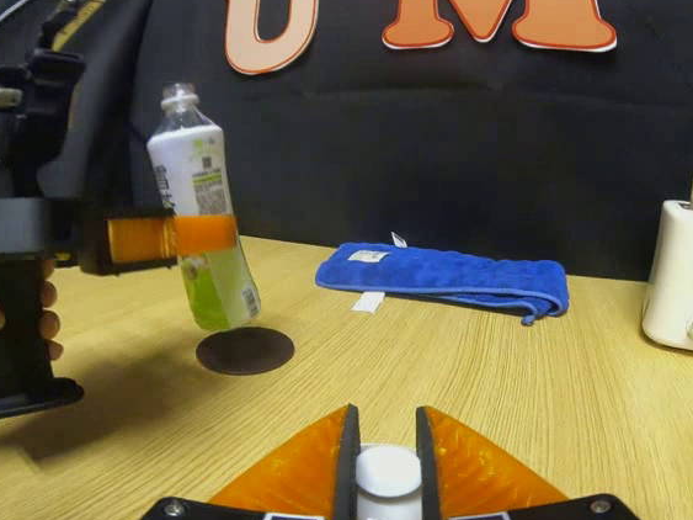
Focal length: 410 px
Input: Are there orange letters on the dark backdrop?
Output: Yes, there are large orange letters on the dark backdrop.
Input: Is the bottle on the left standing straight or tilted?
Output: Tilted
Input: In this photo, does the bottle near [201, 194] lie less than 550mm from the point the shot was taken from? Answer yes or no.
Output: yes
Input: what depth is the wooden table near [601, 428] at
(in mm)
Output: 207mm
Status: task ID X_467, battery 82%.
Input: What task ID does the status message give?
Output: X_467
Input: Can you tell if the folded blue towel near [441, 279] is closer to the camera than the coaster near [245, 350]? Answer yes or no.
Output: no
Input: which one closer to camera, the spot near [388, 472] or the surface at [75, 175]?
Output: the spot near [388, 472]
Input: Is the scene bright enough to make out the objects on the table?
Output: Yes, the lighting is bright enough to see the objects clearly.
